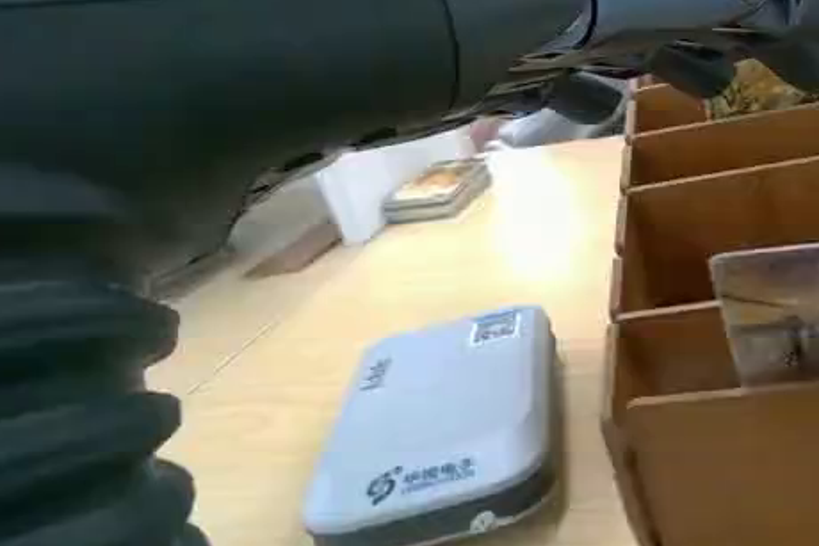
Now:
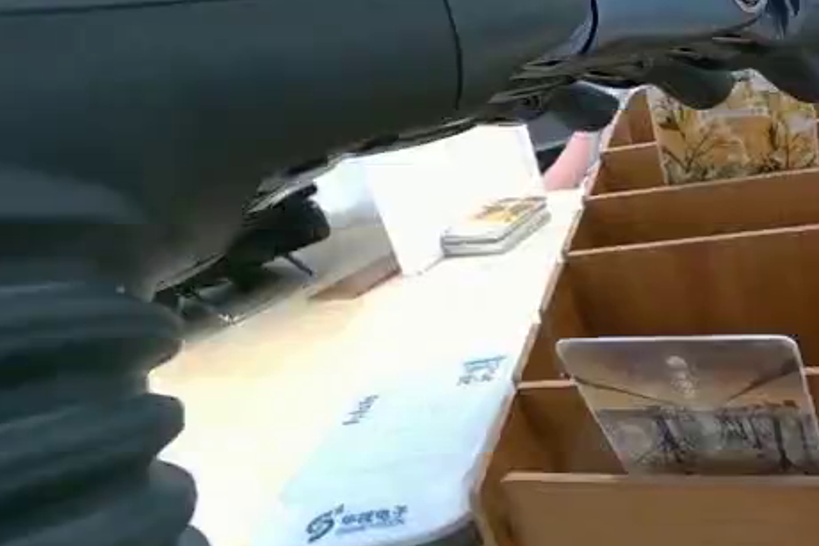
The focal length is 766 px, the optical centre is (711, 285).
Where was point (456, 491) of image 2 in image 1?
[517, 438]
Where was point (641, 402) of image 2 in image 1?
[781, 313]
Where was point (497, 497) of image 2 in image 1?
[621, 424]
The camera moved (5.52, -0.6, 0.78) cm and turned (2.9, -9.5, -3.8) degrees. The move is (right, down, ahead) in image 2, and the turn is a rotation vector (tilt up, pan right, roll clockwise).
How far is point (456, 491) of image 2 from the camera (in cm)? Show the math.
Same point in image 1: (517, 438)
Lens distortion: small
Corrected for the turn = (517, 438) rotated by (-2.9, 9.5, 3.8) degrees = (636, 465)
Disparity in x = 636 - 456 = 180 px
Pixels from centre = 636 - 711 = -75 px
Depth = (focal length * move right - pixels from centre * move ahead) / disparity = (766 * 5.52 - (-75) * 0.78) / 180 = (4228.32 - (-58.5)) / 180 = 4286.82 / 180 = 23.8 cm
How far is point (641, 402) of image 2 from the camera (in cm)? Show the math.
Same point in image 1: (781, 313)
Lens distortion: small
Corrected for the turn = (781, 313) rotated by (-2.9, 9.5, 3.8) degrees = (909, 362)
Disparity in x = 909 - 641 = 268 px
Pixels from centre = 909 - 711 = 198 px
Depth = (focal length * move right - pixels from centre * move ahead) / disparity = (766 * 5.52 - 198 * 0.78) / 268 = (4228.32 - 154.44) / 268 = 4073.88 / 268 = 15.2 cm
